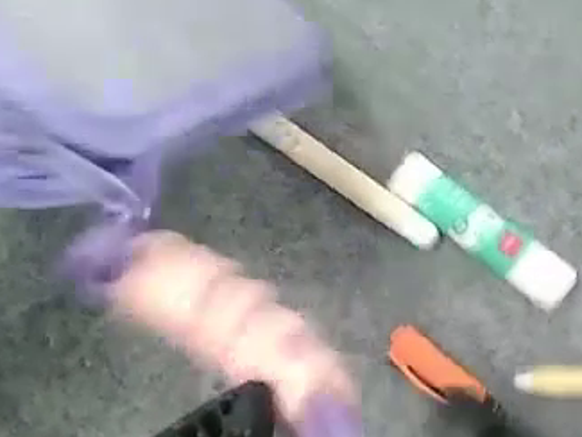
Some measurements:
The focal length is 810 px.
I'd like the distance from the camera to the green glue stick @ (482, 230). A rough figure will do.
roughly 323 mm
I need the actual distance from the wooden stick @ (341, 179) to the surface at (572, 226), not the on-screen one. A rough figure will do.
roughly 100 mm
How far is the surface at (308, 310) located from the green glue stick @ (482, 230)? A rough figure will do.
roughly 79 mm
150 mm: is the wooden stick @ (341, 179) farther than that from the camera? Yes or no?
yes
